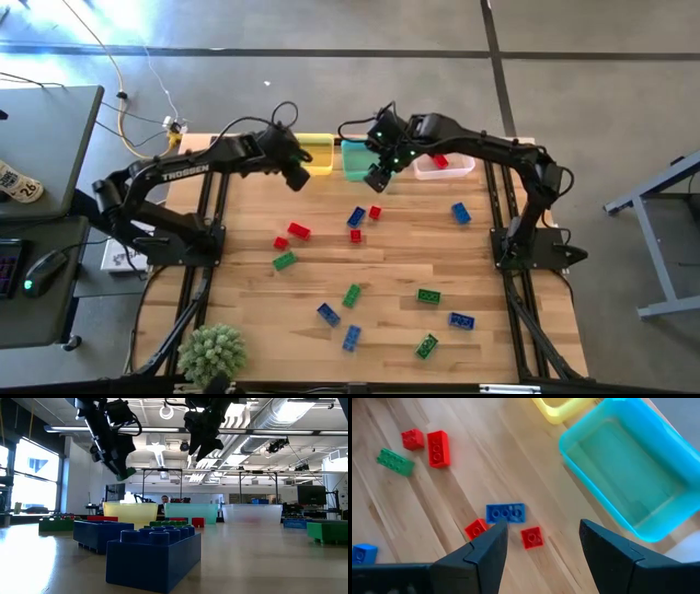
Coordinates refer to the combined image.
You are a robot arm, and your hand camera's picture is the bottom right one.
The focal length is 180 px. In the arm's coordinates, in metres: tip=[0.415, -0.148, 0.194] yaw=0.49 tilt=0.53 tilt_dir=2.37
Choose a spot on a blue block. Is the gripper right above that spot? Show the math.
Blue block: pixel (505, 513)
Spot straight below the gripper: (555, 523)
Error right in the picture ≈ -0.084 m
Error up in the picture ≈ 0.017 m
Picture right, in the arm's axes = (cos(yaw), sin(yaw)) = (cos(0.49), sin(0.49)) = (0.882, 0.471)
Picture up, in the arm's axes = (-sin(yaw), cos(yaw)) = (-0.471, 0.882)
Move = error right × picture right + error up × picture up = -0.084 × (0.882, 0.471) + 0.017 × (-0.471, 0.882) = (-0.082, -0.025) m
New position = tip + move = (0.415, -0.148) + (-0.082, -0.025) = (0.333, -0.173) m
Length of the move = √((-0.082)² + (-0.025)²) = 0.086 m
Lined up (within 0.02 m)? 0.086 ≥ 0.02, so no
